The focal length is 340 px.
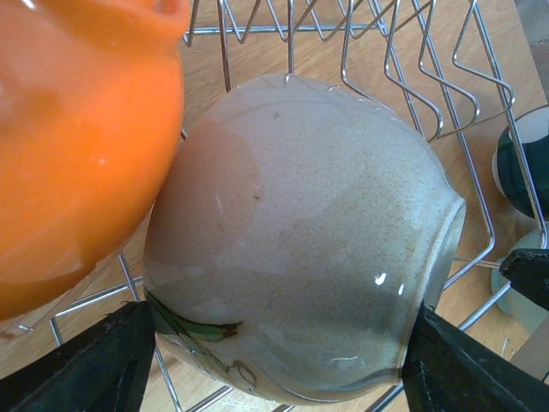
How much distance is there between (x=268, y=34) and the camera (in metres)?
0.23

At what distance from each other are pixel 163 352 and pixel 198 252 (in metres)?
0.11

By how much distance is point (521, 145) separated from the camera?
11.71 inches

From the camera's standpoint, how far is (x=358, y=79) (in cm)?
26.4

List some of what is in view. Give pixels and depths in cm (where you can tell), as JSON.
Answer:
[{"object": "orange bowl", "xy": [77, 146]}, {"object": "speckled white bowl", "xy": [300, 232], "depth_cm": 7.6}]

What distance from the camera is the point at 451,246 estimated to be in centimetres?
9.0

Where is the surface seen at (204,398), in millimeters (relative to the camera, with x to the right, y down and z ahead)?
(-34, 100, 170)

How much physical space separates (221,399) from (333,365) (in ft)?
0.39

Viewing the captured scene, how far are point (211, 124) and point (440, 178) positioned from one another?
0.06m

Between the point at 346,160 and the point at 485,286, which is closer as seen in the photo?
the point at 346,160

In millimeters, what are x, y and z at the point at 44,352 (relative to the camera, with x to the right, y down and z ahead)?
(-97, 63, 142)

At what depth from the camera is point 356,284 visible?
7.7 centimetres

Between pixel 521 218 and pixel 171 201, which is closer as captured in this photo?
pixel 171 201

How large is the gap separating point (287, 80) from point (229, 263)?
0.182 feet

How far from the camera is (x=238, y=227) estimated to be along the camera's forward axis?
7.8cm

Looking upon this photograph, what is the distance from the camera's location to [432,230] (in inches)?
3.20

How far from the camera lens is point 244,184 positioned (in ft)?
0.26

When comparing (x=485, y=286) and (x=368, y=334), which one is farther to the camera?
(x=485, y=286)
